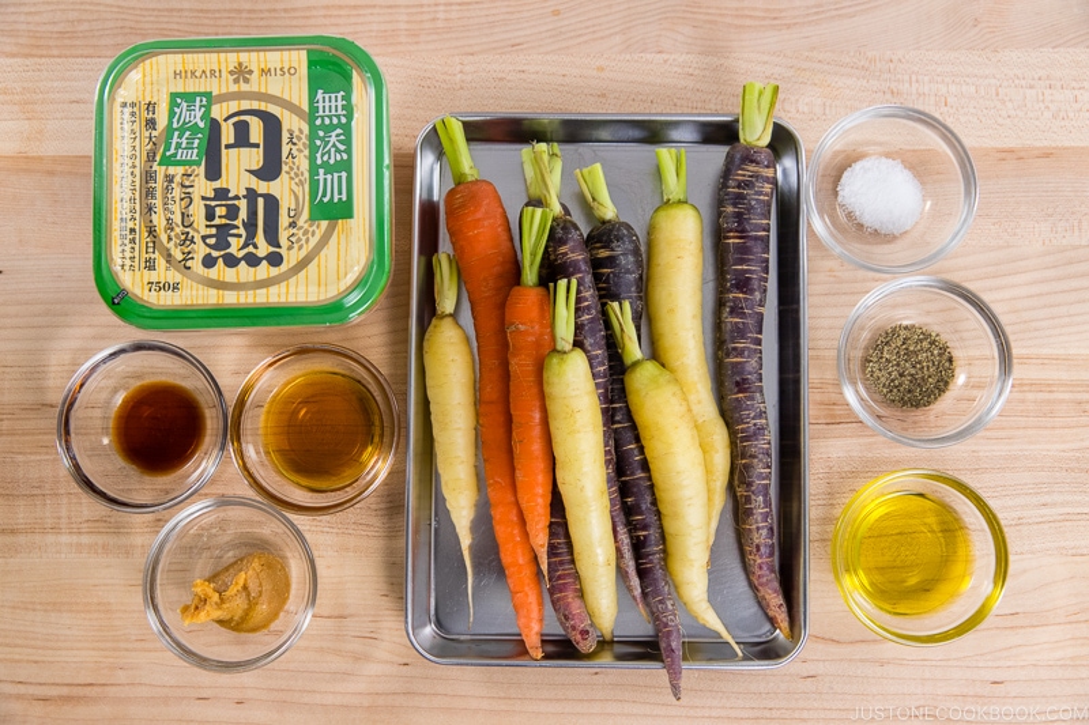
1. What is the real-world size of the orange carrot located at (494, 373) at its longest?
233 millimetres.
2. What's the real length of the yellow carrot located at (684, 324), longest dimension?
174 millimetres.
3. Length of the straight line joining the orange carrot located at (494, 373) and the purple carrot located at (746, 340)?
108 millimetres.
